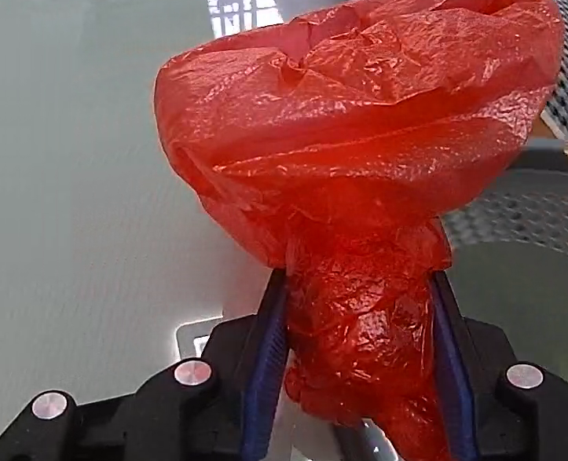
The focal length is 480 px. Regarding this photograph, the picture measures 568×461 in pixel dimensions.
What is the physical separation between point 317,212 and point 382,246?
0.054ft

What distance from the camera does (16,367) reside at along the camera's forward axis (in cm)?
16.6

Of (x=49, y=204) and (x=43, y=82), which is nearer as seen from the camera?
(x=49, y=204)

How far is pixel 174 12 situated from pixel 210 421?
11.45 inches

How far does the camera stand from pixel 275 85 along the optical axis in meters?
0.106

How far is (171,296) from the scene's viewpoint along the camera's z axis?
0.185 m

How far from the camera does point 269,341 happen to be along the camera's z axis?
0.092 meters

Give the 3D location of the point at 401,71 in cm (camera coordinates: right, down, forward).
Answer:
(2.5, -3.4, 9.8)

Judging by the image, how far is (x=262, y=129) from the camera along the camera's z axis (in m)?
0.101

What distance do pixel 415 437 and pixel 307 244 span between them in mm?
52

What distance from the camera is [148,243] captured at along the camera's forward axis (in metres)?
0.198

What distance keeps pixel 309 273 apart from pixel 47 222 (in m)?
0.150

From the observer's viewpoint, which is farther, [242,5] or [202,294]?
[242,5]

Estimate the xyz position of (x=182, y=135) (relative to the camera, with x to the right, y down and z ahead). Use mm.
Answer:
(-23, -21, 107)

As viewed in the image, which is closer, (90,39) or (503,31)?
(503,31)

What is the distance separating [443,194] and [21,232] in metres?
0.186

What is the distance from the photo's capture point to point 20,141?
0.231 metres

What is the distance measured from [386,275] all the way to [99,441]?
6.9cm

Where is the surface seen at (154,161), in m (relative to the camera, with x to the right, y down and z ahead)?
(-0.063, -0.031, 0.224)

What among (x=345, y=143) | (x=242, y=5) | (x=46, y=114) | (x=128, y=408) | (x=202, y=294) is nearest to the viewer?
(x=128, y=408)

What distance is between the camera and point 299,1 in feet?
5.493

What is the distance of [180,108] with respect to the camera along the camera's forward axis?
4.33 inches

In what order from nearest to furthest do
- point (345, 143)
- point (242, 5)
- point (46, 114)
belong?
point (345, 143)
point (46, 114)
point (242, 5)
